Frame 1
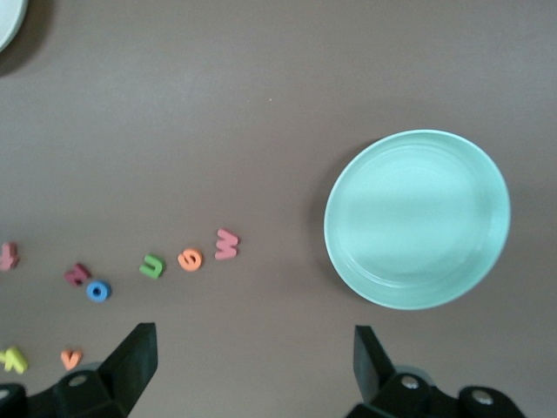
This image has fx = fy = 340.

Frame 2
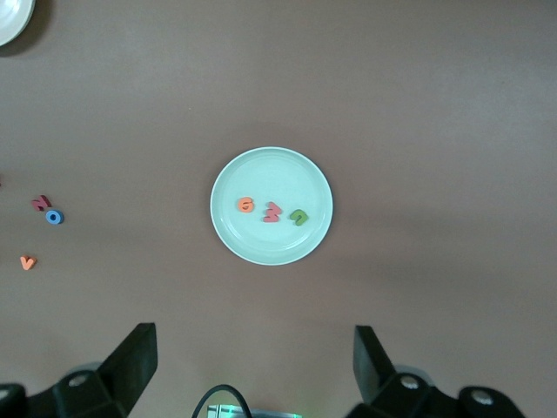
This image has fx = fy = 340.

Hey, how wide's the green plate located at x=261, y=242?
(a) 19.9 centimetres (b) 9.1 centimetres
a
